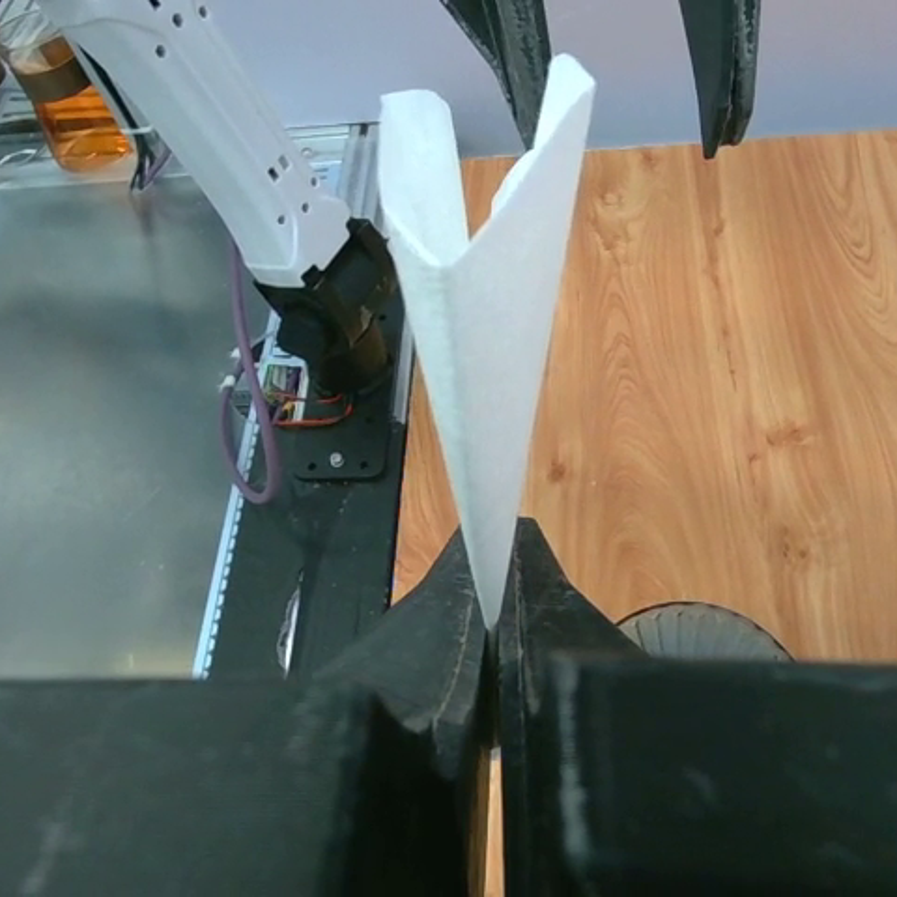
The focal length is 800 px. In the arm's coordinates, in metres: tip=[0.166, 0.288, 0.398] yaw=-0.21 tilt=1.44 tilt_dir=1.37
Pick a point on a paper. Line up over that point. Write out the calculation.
Paper: at (455, 307)
Going straight down, the gripper lands at: (466, 540)
Error right in the picture ≈ 0.006 m
Error up in the picture ≈ -0.006 m (measured parallel to the ground, though from here the point appears above the landing spot)
Picture right, in the arm's axes = (cos(yaw), sin(yaw)) = (cos(-0.21), sin(-0.21)) = (0.978, -0.208)
Picture up, in the arm's axes = (-sin(yaw), cos(yaw)) = (0.208, 0.978)
Move = error right * picture right + error up * picture up = 0.006 * (0.978, -0.208) + (-0.006) * (0.208, 0.978) = (0.005, -0.007) m
New position = tip + move = (0.166, 0.288) + (0.005, -0.007) = (0.171, 0.281) m
Length of the move = sqrt(0.005^2 + (-0.007)^2) = 0.009 m
Lined up already (within 0.02 m)? 0.009 < 0.02, so yes
